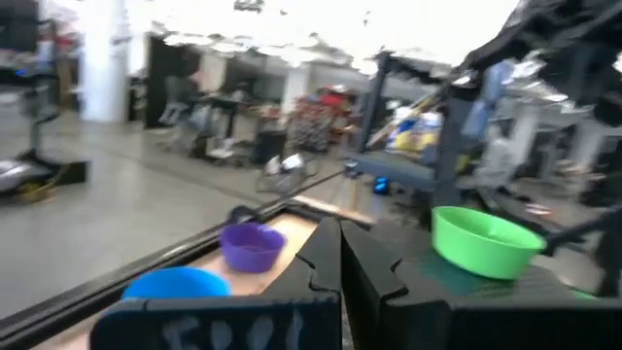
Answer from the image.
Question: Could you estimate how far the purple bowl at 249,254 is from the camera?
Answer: Close to 45.8 cm.

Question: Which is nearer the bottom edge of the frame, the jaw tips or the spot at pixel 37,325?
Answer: The spot at pixel 37,325 is nearer the bottom of the frame than the jaw tips.

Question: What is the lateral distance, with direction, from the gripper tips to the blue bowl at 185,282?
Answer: For the blue bowl at 185,282: 17.7 cm to the left.

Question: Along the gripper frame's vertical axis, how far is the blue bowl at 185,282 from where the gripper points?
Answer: Moving 20.9 cm down aligns it.

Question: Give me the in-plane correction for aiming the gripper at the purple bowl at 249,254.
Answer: Jog 10.5 cm to the left and 20.6 cm down.

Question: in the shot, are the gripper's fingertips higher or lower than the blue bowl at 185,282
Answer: In the shot, the gripper's fingertips appear higher than the blue bowl at 185,282.

